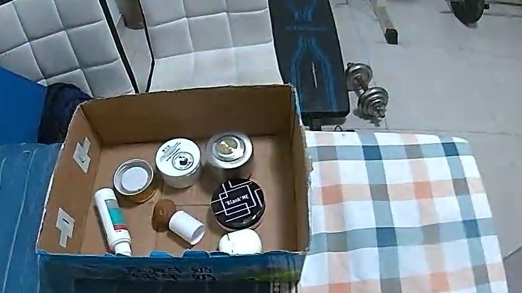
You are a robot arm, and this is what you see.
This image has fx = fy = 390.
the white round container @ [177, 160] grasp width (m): 0.068
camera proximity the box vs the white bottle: white bottle
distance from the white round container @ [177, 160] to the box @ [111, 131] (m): 0.136
